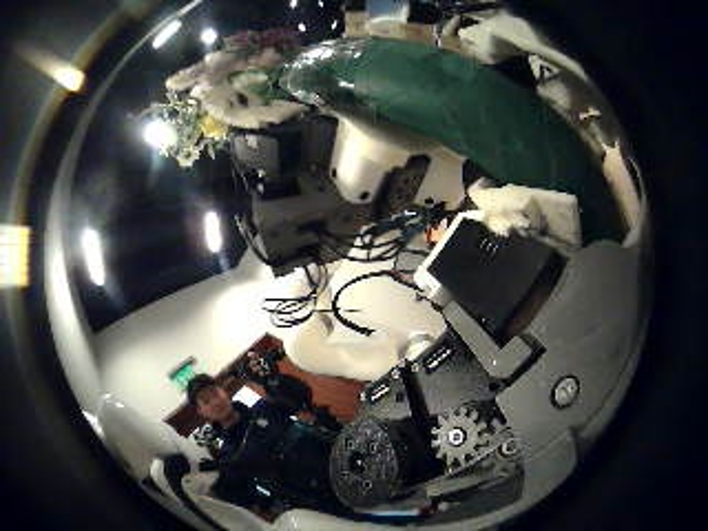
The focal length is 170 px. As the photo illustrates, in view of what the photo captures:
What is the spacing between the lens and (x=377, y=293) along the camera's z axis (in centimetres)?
234.7

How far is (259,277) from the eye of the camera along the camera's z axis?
237.0cm

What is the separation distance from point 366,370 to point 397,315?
1999 mm

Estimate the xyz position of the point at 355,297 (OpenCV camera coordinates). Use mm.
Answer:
(99, 492, 2296)

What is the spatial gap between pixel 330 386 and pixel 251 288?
5.466ft

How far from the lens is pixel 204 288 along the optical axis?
6.763 ft

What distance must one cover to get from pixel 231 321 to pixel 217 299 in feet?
1.57

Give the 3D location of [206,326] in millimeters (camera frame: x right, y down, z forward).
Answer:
(-1747, 801, 1624)

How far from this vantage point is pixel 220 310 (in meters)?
1.85

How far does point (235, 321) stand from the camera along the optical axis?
178.3 centimetres

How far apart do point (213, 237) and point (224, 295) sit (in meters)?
0.83

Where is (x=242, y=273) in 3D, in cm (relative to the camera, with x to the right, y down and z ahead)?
(-167.1, 18.2, 241.5)

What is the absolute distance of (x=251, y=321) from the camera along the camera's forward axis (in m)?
1.82

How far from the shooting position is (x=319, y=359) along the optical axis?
345 mm

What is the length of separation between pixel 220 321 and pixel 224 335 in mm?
218

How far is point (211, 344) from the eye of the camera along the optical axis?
146.3cm

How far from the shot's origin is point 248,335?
1.68 metres
